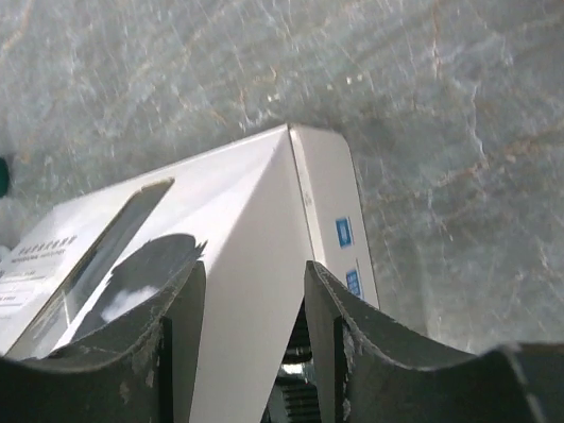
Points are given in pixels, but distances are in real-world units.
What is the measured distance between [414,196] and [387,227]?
0.03 m

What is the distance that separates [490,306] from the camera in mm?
228

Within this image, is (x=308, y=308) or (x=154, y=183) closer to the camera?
(x=308, y=308)

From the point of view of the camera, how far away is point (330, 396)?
0.10 meters

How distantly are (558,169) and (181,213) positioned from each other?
0.19 meters

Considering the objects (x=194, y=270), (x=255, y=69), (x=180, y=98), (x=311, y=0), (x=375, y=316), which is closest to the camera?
(x=375, y=316)

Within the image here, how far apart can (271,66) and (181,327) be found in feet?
0.76

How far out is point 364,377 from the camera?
0.07 metres

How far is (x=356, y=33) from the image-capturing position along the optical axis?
0.837 feet

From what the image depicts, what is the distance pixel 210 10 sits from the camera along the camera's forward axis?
0.32m

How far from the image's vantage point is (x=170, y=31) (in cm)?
34.5

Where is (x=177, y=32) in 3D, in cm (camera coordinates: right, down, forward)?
(-8.7, -14.9, 34.0)

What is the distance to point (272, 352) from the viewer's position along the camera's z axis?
0.581ft

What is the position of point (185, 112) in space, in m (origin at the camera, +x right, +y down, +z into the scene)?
(-0.081, -0.083, 0.342)

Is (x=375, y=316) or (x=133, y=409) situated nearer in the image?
(x=133, y=409)

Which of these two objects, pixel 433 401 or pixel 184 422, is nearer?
pixel 433 401

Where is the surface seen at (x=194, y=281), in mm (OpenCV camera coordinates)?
(-27, 22, 128)

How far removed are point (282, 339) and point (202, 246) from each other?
5.5 centimetres

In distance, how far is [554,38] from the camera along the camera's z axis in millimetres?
202

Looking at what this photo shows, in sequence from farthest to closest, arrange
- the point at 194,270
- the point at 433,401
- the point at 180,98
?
the point at 180,98 → the point at 194,270 → the point at 433,401

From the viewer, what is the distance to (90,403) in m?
0.05

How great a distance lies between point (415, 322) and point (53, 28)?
47.2 cm
